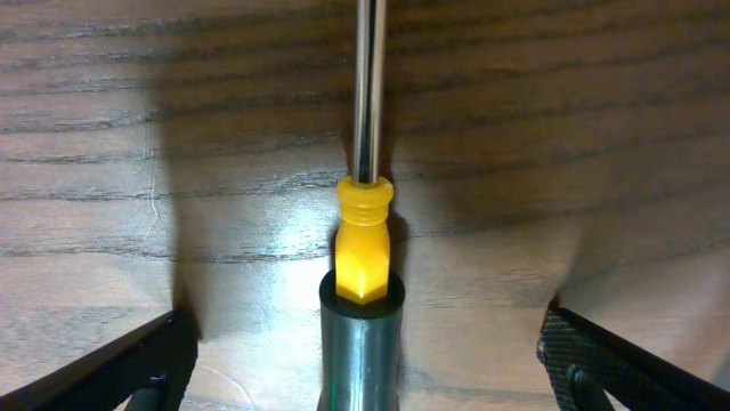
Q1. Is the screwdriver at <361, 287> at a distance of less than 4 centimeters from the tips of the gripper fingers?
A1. yes

